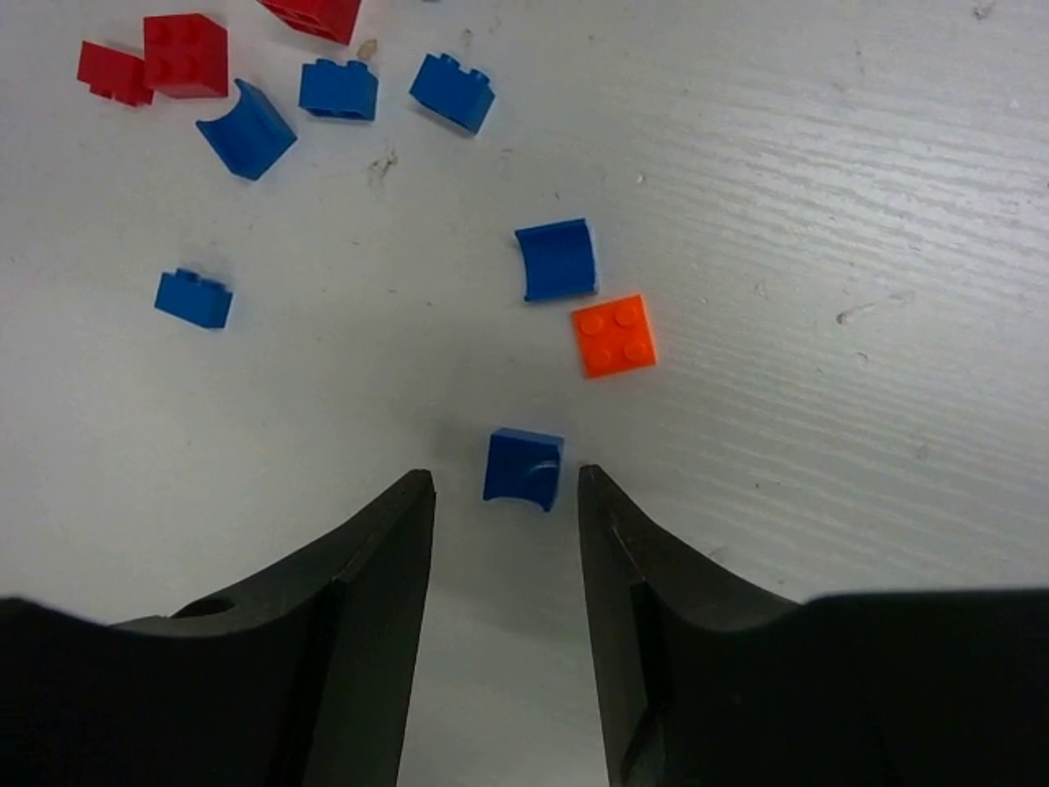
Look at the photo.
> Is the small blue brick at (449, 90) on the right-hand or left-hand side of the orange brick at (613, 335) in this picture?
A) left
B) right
A
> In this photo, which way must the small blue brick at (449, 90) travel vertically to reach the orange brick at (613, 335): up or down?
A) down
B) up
A
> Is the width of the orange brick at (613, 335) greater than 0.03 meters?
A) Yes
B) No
B
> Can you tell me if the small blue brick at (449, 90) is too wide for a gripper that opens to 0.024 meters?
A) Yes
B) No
B
